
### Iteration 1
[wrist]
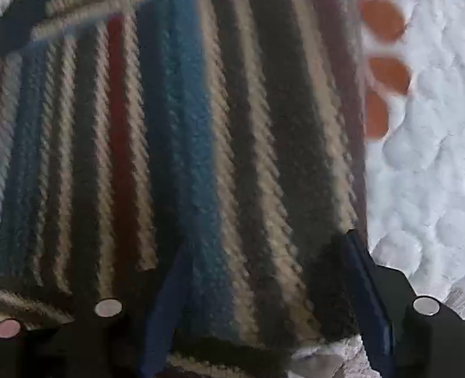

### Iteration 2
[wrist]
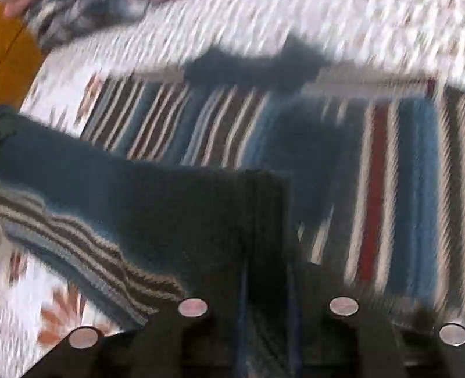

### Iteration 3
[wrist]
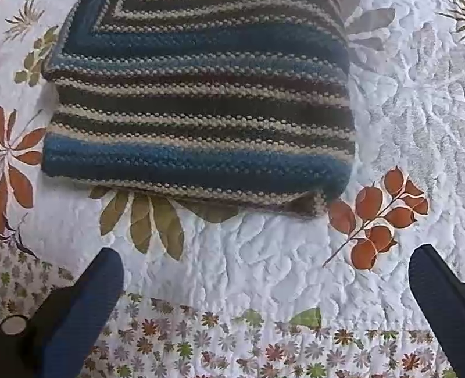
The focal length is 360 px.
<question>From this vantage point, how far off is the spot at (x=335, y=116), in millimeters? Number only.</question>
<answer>233</answer>
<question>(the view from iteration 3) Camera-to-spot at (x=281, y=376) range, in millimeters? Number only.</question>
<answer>235</answer>
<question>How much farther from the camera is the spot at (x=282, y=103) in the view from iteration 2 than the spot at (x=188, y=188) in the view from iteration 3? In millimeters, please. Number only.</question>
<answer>87</answer>
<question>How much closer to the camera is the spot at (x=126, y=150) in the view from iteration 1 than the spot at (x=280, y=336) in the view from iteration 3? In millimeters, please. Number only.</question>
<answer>79</answer>
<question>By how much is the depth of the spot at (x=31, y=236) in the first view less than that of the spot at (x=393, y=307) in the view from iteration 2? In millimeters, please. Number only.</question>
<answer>48</answer>
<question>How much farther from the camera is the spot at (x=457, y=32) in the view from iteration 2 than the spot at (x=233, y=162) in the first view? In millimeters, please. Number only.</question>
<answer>129</answer>
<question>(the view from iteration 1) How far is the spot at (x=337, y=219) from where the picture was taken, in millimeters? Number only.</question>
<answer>132</answer>
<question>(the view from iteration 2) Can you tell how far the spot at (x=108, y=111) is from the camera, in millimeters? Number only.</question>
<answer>507</answer>
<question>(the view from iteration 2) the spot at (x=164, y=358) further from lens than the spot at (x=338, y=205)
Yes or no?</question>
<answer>No.</answer>
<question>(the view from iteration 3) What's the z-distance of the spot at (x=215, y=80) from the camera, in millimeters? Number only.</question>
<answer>249</answer>
